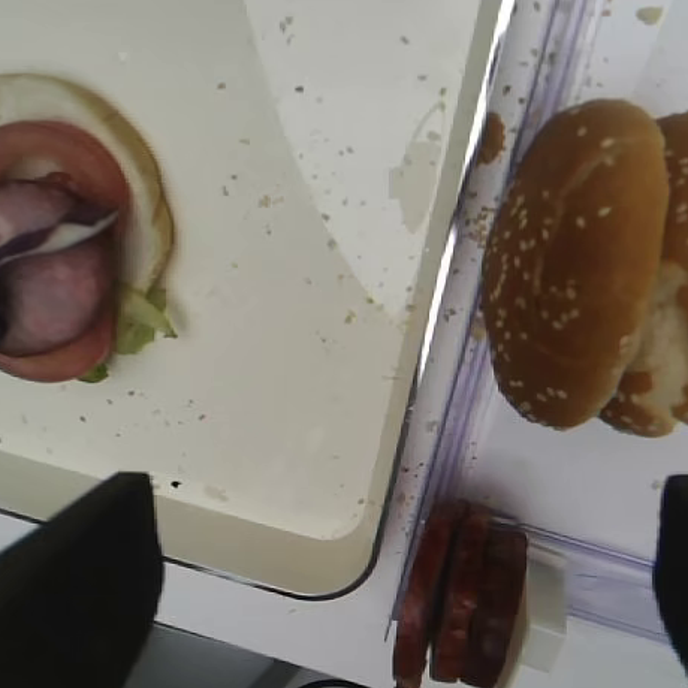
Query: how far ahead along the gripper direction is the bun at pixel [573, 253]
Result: Along where the gripper points, the separation between its tips and the bun at pixel [573, 253] is 5.9 cm.
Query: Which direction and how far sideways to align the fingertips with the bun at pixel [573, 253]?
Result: The lateral offset of the bun at pixel [573, 253] from the gripper fingertips is 3.7 cm right.
